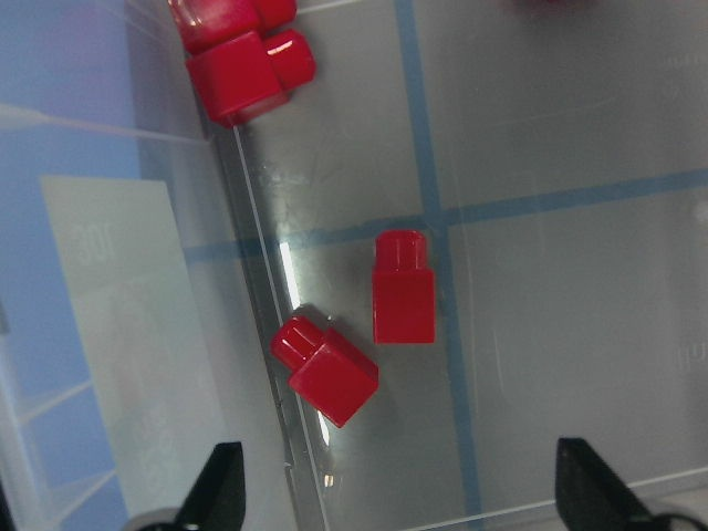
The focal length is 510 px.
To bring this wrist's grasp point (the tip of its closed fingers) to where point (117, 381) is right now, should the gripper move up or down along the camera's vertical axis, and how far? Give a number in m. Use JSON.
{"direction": "up", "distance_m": 0.022}

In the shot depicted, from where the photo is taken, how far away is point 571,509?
0.135 m

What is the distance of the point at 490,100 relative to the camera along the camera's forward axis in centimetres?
27.7

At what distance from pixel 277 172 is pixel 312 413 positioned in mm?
140

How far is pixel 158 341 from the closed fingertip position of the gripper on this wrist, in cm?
9.3

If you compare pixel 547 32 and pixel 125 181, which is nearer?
pixel 125 181

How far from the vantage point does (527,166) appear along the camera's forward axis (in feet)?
0.926

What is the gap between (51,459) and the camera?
130 mm

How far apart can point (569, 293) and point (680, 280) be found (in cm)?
6.4

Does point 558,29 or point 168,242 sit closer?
point 168,242

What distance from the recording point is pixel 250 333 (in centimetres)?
28.6

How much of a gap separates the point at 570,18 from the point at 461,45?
2.33 inches

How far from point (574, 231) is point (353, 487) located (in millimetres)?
196

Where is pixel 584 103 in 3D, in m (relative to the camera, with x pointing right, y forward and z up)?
(0.123, 0.278, 0.089)

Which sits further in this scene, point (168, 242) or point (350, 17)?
point (350, 17)

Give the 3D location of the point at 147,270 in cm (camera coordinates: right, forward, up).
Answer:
(-7.7, 18.8, -0.1)

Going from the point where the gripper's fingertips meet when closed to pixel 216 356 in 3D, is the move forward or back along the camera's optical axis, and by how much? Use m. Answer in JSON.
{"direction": "forward", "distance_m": 0.075}

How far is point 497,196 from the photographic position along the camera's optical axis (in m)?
0.285

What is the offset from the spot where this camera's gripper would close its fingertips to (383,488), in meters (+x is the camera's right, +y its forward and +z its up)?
(0.003, 0.146, -0.074)

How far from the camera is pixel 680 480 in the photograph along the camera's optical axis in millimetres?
308

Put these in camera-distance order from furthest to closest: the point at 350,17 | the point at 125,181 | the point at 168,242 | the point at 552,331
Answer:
the point at 552,331 > the point at 350,17 > the point at 168,242 > the point at 125,181

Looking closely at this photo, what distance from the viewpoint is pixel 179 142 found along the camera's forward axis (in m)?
0.241

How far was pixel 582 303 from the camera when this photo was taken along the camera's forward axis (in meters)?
0.293

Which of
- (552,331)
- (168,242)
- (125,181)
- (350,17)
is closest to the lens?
(125,181)

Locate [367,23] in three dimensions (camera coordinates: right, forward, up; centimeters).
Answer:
(0.6, 27.1, 12.9)

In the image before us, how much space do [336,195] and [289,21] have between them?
3.55 inches

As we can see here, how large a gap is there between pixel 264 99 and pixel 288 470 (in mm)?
208
